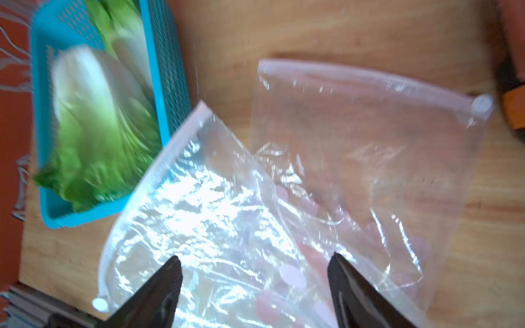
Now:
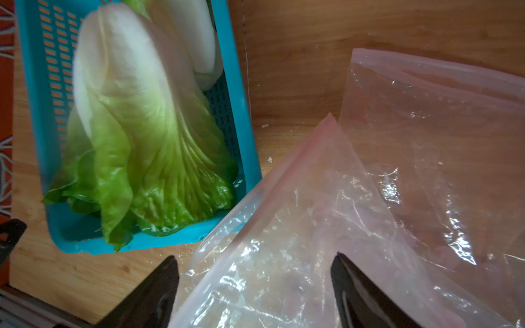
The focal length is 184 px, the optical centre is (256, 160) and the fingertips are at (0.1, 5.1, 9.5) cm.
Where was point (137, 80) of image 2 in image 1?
[90, 92]
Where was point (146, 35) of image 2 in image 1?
[97, 63]
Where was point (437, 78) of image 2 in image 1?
[319, 77]
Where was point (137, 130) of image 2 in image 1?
[88, 124]
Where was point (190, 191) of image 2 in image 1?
[126, 166]
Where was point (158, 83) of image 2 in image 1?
[104, 93]
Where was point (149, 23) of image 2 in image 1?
[107, 55]
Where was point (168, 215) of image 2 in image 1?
[109, 182]
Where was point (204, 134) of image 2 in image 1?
[143, 129]
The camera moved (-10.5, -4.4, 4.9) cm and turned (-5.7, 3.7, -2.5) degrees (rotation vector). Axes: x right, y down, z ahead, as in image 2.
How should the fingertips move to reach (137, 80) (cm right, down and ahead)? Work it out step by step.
Match in image 1: (90, 92)
Lens distortion: small
Corrected for the turn = (90, 92) rotated by (5.7, -3.7, 2.5) degrees = (62, 57)
Shift in x = 62 - 137 = -75 px
Pixels from centre = 62 - 256 = -194 px
Depth = (focal length * move right - pixels from centre * move ahead) / shift = (184 * (-10.5) - (-194) * 4.9) / (-75) = (-1932 - (-950.6)) / (-75) = -981.4 / (-75) = 13.1 cm
Right of the camera ≈ -8.5 cm
Down from the camera ≈ -5.3 cm
Offset = (right, down, depth) - fingertips = (-8.5, -5.3, 13.1) - (0.1, 5.1, 9.5) = (-8.6, -10.4, 3.6) cm
Is that point where the fingertips would close? no
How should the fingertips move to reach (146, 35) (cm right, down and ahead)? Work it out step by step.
Match in image 1: (97, 63)
Lens distortion: small
Corrected for the turn = (97, 63) rotated by (5.7, -3.7, 2.5) degrees = (69, 23)
Shift in x = 69 - 146 = -77 px
Pixels from centre = 69 - 256 = -187 px
Depth = (focal length * move right - pixels from centre * move ahead) / shift = (184 * (-10.5) - (-187) * 4.9) / (-77) = (-1932 - (-916.3)) / (-77) = -1015.7 / (-77) = 13.2 cm
Right of the camera ≈ -8.0 cm
Down from the camera ≈ -8.4 cm
Offset = (right, down, depth) - fingertips = (-8.0, -8.4, 13.2) - (0.1, 5.1, 9.5) = (-8.1, -13.5, 3.7) cm
Is that point where the fingertips would close? no
